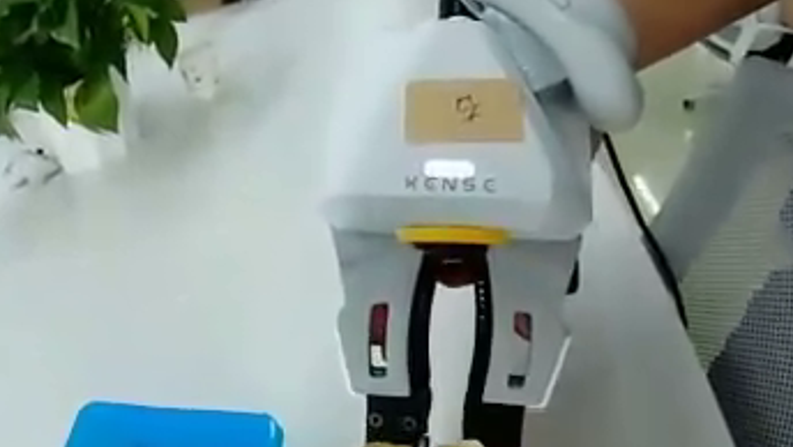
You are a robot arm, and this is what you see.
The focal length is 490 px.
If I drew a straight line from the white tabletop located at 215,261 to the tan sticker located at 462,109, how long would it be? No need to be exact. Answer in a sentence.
The vector from the white tabletop located at 215,261 to the tan sticker located at 462,109 has a length of 33 cm.

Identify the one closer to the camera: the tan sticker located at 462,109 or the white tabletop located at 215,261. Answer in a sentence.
Of the tan sticker located at 462,109 and the white tabletop located at 215,261, the one in front from the camera's view is the tan sticker.

